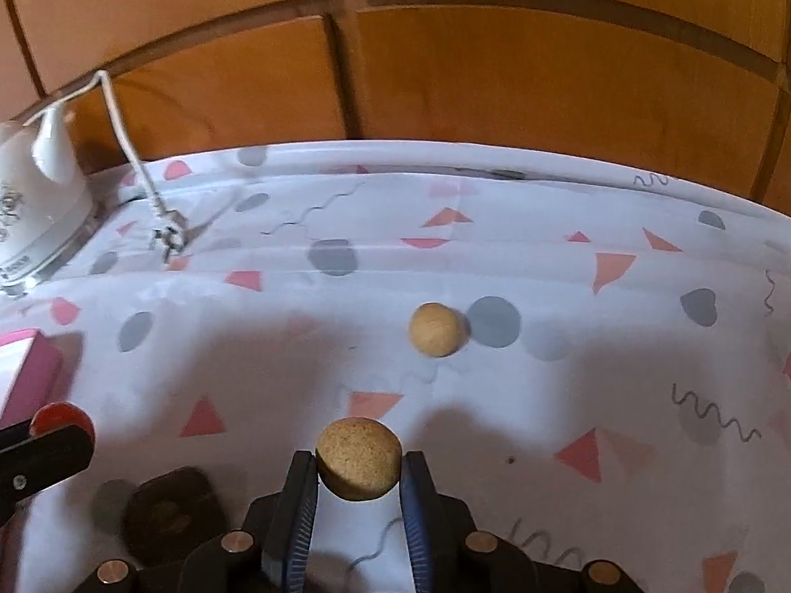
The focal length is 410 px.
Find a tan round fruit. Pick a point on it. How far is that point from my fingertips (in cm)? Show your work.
Where the fingertips would meet: at (360, 466), depth ≈ 12.9 cm
Tan round fruit: at (358, 456), depth ≈ 11.5 cm
Forward = object depth - fingertip depth = 11.5 - 12.9 = -1.4 cm
Right of the fingertips ≈ -0.1 cm
Down from the fingertips ≈ -0.7 cm
Straight-line distance = sqrt(forward^2 + right^2 + down^2) = sqrt((-1.4)^2 + (-0.1)^2 + (-0.7)^2) = 1.6 cm
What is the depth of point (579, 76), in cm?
22.7
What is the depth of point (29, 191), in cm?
28.0
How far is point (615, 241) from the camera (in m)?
0.24
